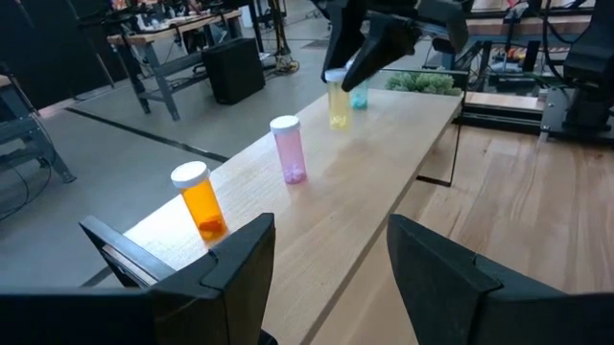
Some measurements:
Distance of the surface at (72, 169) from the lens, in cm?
264.7 cm

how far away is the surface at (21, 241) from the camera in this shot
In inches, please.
75.3 in

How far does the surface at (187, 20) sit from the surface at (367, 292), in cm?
363.8 cm

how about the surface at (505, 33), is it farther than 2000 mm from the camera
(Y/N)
N

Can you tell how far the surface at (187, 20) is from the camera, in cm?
324.3 cm

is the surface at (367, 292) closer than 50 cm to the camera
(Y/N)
Y

